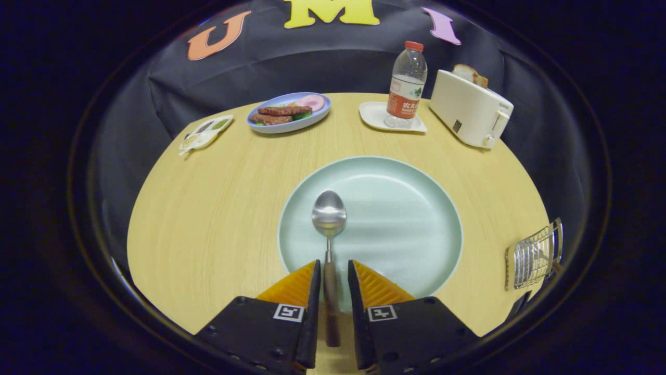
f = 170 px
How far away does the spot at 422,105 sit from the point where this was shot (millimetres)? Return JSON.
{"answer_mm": 406}
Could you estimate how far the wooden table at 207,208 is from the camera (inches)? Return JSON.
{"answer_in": 8}
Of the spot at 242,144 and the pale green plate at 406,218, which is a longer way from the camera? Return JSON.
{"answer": "spot at 242,144"}
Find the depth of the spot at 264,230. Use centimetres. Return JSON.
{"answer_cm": 19}
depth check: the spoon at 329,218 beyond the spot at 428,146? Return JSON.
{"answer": false}
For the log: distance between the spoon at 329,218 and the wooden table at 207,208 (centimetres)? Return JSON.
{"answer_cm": 20}
